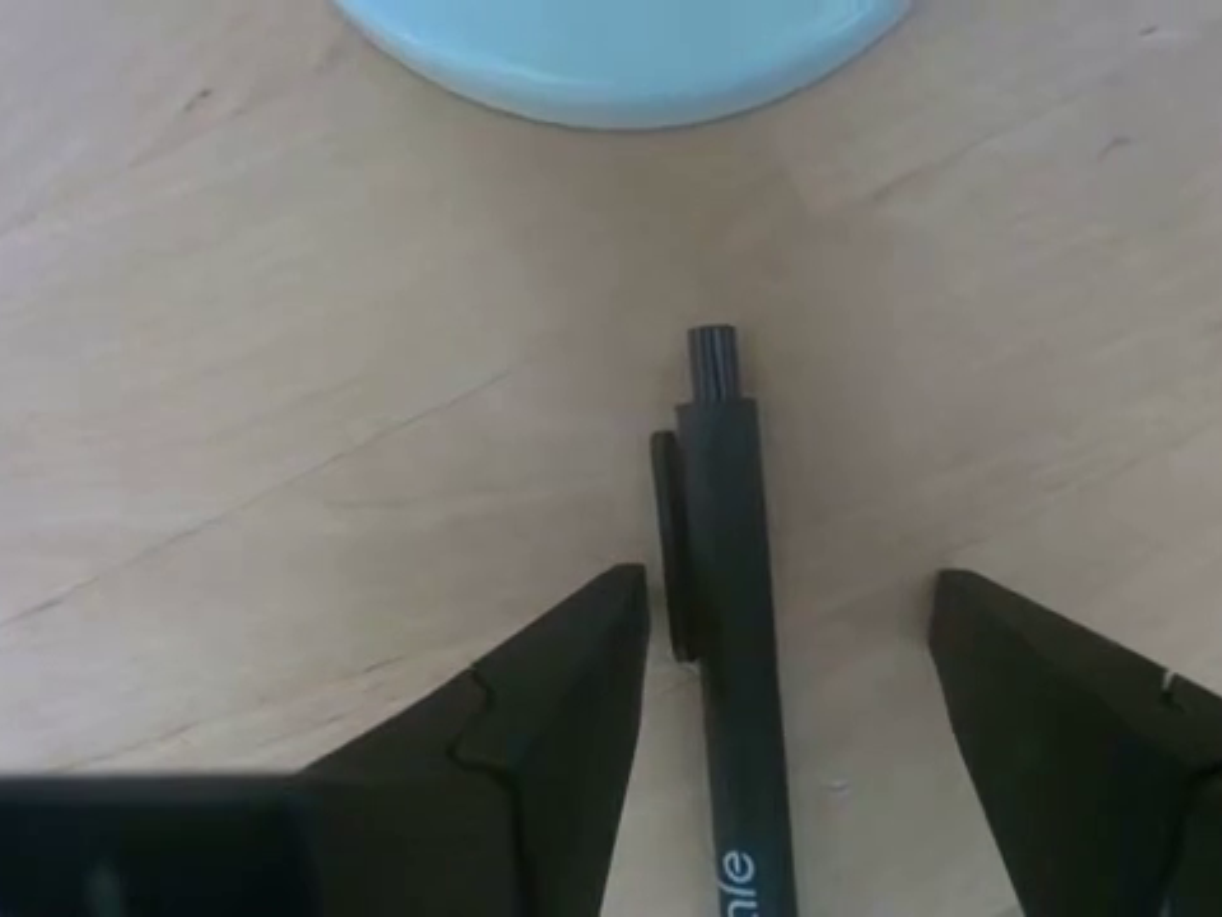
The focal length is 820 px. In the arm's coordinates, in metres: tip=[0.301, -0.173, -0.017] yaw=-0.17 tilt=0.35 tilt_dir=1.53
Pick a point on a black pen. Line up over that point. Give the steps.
Black pen: pixel (739, 638)
Spot straight below the gripper: (812, 597)
Error right in the picture ~ -0.010 m
Error up in the picture ~ -0.004 m
Picture right, in the arm's axes = (cos(yaw), sin(yaw)) = (cos(-0.17), sin(-0.17)) = (0.986, -0.169)
Picture up, in the arm's axes = (-sin(yaw), cos(yaw)) = (0.169, 0.986)
Move = error right * picture right + error up * picture up = -0.010 * (0.986, -0.169) + (-0.004) * (0.169, 0.986) = (-0.011, -0.002) m
New position = tip + move = (0.301, -0.173) + (-0.011, -0.002) = (0.290, -0.175) m
Distance to move = sqrt((-0.011)**2 + (-0.002)**2) = 0.011 m
Already lined up (within 0.02 m)? 0.011 < 0.02, so yes
